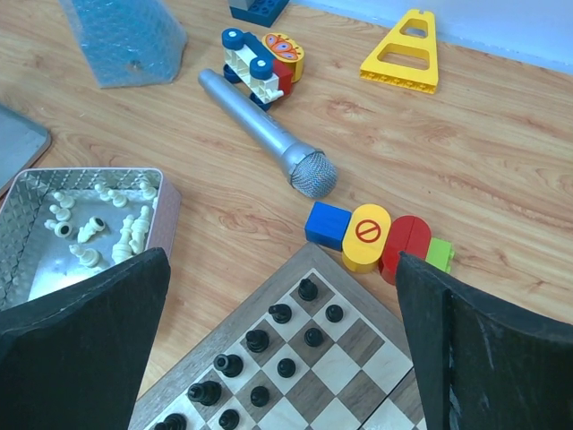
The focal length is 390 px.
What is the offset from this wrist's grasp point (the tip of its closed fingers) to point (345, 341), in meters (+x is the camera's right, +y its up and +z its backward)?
(0.053, -0.093, -0.183)

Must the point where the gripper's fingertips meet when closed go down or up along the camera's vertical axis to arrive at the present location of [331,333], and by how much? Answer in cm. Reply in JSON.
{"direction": "down", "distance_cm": 8.7}

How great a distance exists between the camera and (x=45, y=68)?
1.860 ft

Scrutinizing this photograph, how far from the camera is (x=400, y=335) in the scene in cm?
32.9

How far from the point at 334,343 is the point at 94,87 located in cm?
47.1

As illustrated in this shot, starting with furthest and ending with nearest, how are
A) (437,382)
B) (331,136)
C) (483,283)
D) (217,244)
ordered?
(331,136) → (217,244) → (483,283) → (437,382)

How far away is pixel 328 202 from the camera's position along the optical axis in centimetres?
41.9

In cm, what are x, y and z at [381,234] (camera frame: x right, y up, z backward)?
(9.1, -1.8, -36.3)

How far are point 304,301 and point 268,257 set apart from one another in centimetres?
7.0

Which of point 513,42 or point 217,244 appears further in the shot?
point 513,42

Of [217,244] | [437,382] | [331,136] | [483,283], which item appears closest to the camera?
[437,382]

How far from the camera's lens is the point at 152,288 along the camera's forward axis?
0.133 meters

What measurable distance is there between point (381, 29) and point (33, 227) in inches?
19.93

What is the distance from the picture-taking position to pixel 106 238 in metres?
0.426

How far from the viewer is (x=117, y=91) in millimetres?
530

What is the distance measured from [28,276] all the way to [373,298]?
1.199ft

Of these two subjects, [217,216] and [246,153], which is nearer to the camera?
[217,216]

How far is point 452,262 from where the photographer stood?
375 millimetres

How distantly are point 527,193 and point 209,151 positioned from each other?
14.18 inches

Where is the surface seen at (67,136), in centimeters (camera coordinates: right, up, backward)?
(-28.6, 10.2, -50.5)

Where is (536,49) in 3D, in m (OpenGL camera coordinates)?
(0.318, 0.210, -0.474)

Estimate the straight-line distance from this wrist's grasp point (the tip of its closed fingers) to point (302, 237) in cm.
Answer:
25.7

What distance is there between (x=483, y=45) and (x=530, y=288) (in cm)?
32.8

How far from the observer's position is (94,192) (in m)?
0.449

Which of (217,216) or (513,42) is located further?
(513,42)

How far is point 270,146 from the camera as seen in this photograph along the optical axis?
42.2 cm

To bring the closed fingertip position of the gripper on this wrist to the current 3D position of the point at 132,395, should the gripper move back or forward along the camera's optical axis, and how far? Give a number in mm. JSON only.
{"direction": "back", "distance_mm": 31}
